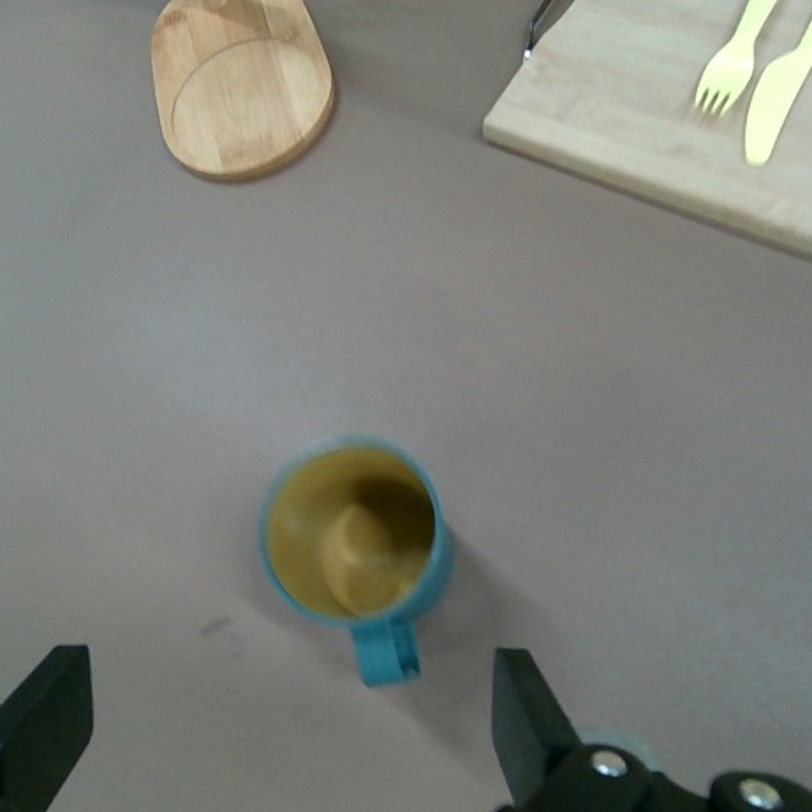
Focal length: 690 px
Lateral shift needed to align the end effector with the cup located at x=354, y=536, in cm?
right 2.1
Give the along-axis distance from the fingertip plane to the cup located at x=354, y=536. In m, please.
0.228
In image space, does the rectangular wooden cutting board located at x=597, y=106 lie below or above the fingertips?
above
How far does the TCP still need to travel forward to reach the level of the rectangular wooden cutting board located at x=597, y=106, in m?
0.287
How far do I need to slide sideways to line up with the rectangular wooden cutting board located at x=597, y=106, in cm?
right 17.6
